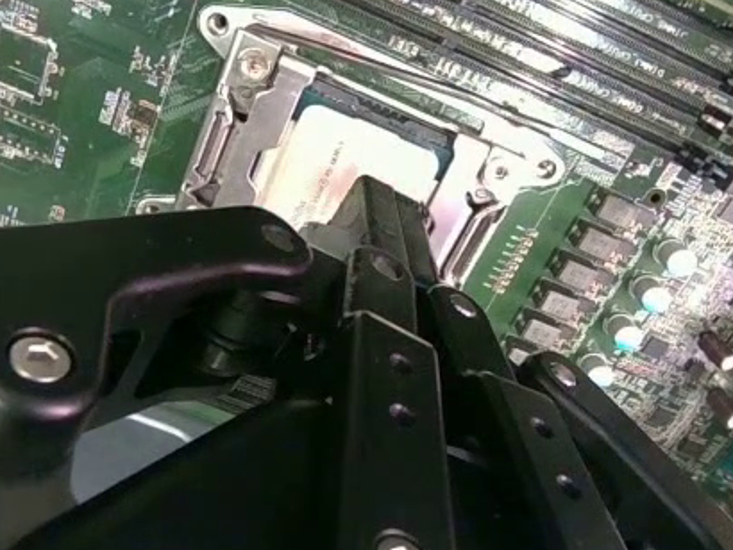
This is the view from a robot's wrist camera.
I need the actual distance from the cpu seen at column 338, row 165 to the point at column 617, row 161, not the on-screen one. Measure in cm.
7.6 centimeters
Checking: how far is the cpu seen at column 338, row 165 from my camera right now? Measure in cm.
18.6 centimeters
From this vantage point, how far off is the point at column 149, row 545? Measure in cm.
6.3 centimeters
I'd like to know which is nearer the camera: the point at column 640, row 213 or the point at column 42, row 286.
the point at column 42, row 286
